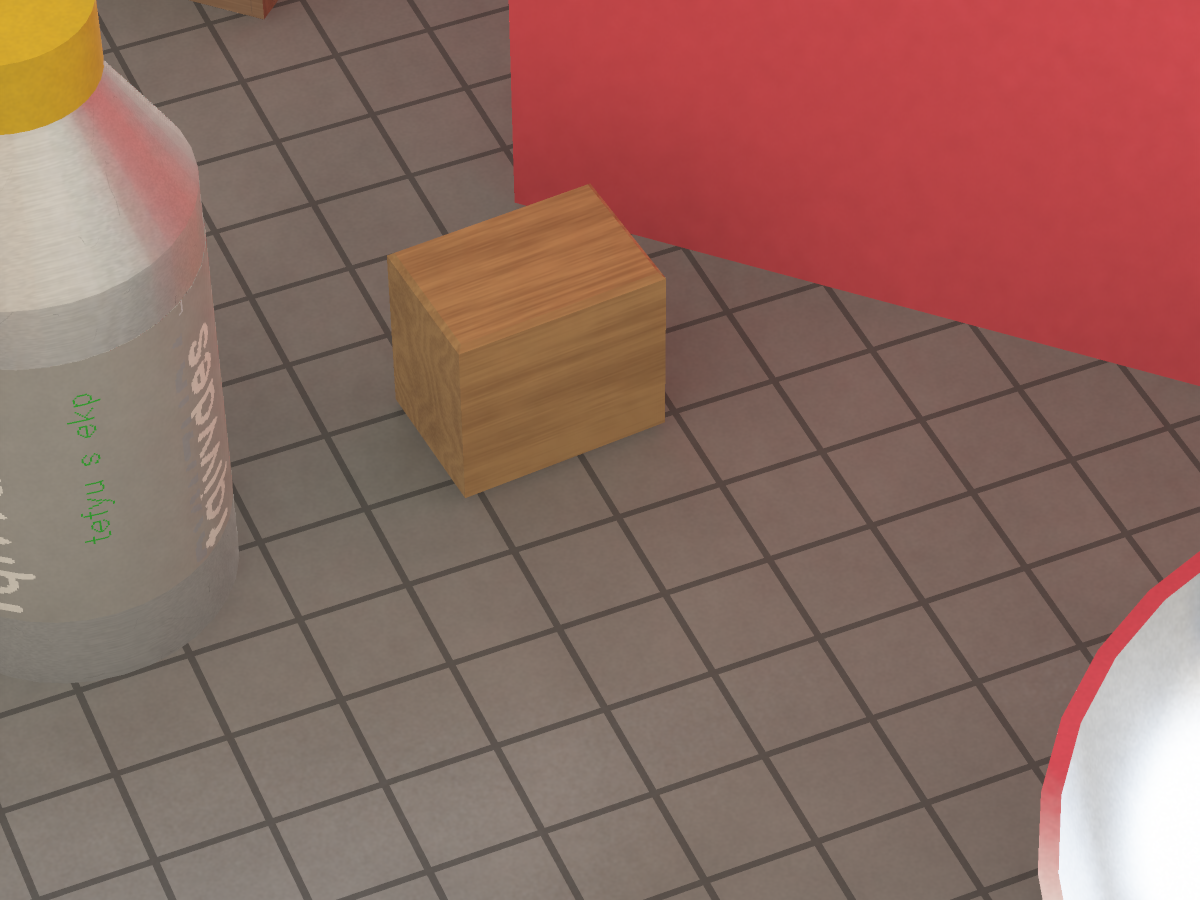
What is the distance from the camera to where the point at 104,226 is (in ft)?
1.843

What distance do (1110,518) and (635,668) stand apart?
0.290 ft

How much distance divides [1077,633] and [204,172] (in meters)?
0.194

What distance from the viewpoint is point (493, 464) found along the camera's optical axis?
64.5 cm

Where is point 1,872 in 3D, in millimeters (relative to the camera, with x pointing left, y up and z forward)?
(94, -66, 592)

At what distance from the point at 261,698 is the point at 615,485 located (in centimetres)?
7.6

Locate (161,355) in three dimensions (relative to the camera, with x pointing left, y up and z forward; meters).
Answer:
(0.068, 0.015, 0.580)

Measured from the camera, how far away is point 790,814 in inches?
23.60

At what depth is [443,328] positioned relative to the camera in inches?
24.69

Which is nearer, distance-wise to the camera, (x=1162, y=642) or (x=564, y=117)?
(x=1162, y=642)

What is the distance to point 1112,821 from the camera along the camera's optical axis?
1.849 feet

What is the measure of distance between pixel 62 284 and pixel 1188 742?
0.609ft

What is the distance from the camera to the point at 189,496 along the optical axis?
0.606 metres

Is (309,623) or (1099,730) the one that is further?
(309,623)

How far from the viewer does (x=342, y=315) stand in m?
0.682

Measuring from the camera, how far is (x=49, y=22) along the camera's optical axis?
0.549 meters

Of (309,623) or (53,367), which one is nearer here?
(53,367)

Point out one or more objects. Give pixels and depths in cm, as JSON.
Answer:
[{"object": "block", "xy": [528, 339], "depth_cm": 62.9}]
